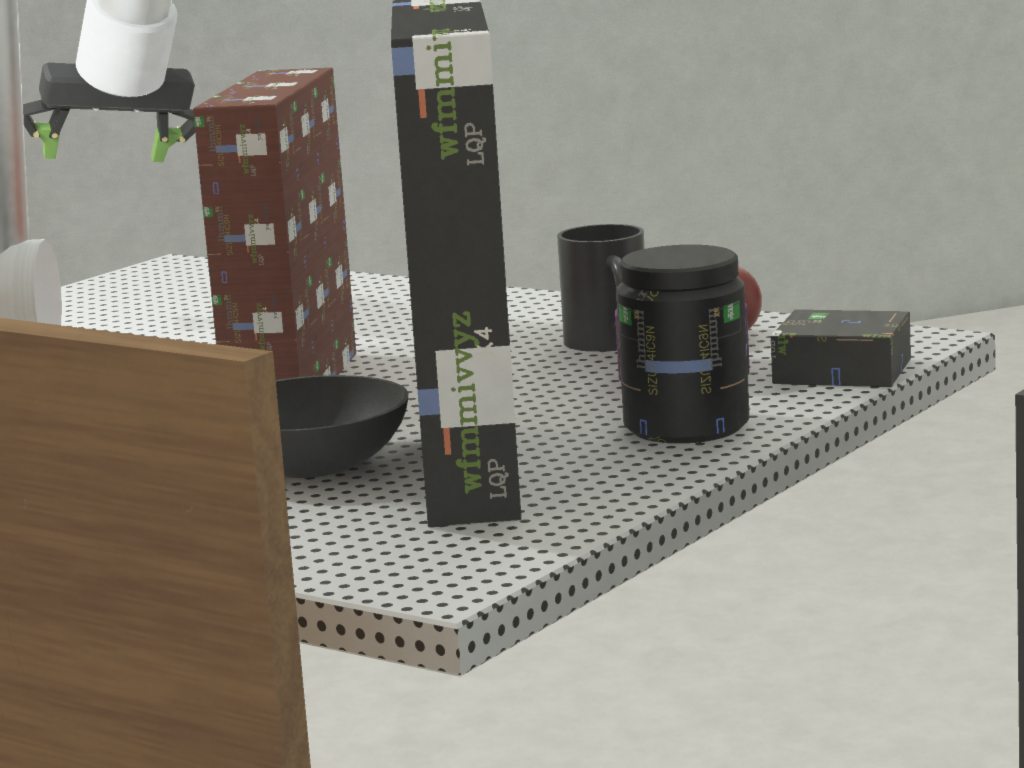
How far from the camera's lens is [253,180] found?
167.2 centimetres

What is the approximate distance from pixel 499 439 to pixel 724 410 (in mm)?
203

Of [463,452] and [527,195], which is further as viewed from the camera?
[527,195]

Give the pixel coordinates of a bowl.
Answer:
(335, 408)

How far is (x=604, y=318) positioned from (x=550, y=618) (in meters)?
0.49

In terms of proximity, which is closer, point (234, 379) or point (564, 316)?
point (234, 379)

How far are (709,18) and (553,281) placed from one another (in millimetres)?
651

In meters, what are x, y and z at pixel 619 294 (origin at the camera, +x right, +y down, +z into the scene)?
(0.069, -0.058, 1.594)

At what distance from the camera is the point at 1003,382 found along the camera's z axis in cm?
506.4

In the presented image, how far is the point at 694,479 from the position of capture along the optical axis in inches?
59.83

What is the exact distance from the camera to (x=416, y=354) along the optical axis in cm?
143.3

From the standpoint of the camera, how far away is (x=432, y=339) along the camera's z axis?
1.43 m

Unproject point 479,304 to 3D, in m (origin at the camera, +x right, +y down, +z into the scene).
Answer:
(-0.019, -0.046, 1.427)

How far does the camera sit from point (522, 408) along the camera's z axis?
5.579 feet

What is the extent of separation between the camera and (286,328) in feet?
5.57

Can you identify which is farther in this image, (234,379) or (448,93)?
(448,93)

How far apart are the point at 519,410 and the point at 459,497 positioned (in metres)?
0.25

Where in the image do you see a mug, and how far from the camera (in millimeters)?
(593,282), 1825 millimeters

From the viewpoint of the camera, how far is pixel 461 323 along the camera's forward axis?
56.28 inches
